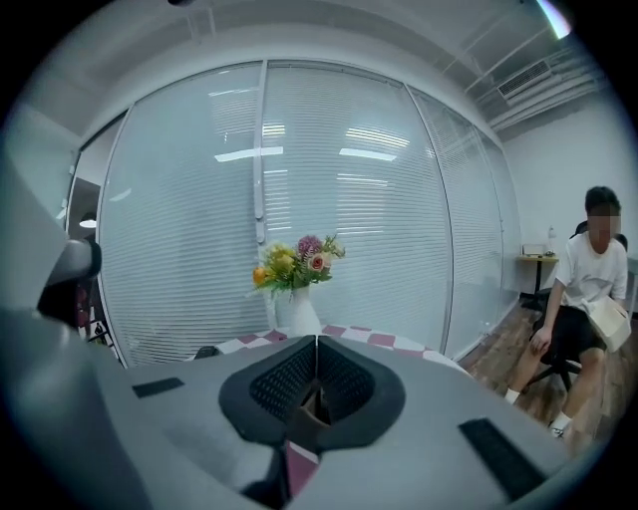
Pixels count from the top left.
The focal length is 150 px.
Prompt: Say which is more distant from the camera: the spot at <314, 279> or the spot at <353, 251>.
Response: spot at <353, 251>

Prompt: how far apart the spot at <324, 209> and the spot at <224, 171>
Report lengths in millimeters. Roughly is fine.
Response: 471

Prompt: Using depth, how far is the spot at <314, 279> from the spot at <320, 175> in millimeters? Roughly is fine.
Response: 477

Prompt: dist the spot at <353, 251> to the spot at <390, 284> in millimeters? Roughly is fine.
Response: 253

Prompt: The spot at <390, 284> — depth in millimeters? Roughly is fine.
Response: 688

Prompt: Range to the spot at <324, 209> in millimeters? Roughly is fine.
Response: 618

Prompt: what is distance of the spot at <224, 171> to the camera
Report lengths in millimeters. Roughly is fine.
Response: 535

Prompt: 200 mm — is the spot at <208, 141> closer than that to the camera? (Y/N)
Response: N.

